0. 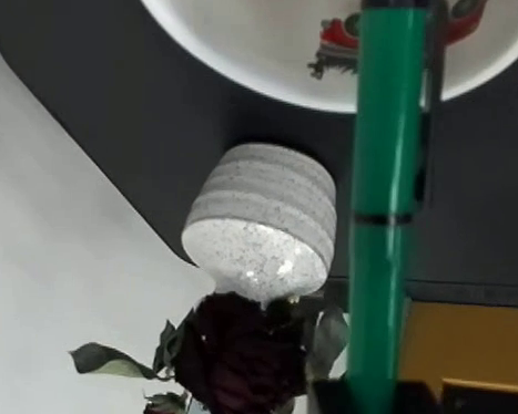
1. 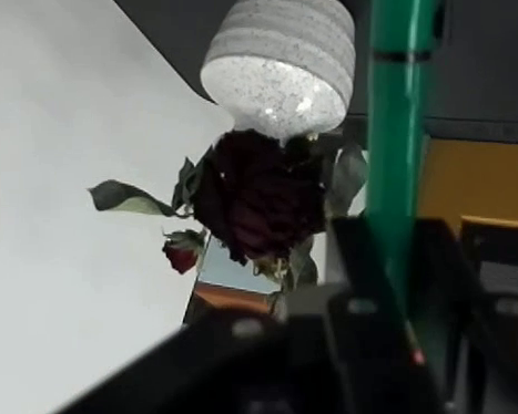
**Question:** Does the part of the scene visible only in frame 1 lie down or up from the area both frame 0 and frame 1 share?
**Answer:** down

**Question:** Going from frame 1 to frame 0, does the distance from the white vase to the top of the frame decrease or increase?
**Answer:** increase

